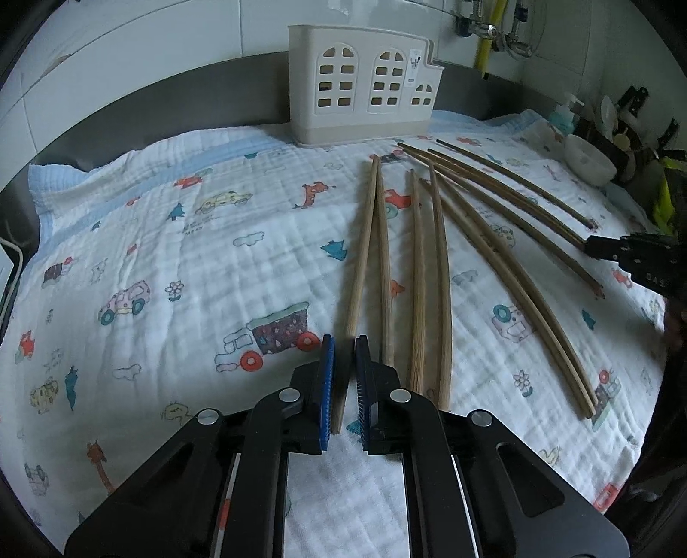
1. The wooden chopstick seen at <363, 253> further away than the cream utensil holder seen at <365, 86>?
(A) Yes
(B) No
(B) No
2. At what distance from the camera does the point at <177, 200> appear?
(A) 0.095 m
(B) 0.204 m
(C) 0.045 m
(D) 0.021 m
(B) 0.204 m
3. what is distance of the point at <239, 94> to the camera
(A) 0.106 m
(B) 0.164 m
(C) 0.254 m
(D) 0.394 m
(C) 0.254 m
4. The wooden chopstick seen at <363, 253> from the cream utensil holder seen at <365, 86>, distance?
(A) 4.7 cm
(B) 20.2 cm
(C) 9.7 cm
(B) 20.2 cm
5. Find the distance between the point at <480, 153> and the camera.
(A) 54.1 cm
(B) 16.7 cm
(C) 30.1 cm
(C) 30.1 cm
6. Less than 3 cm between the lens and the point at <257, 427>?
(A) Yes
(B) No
(B) No
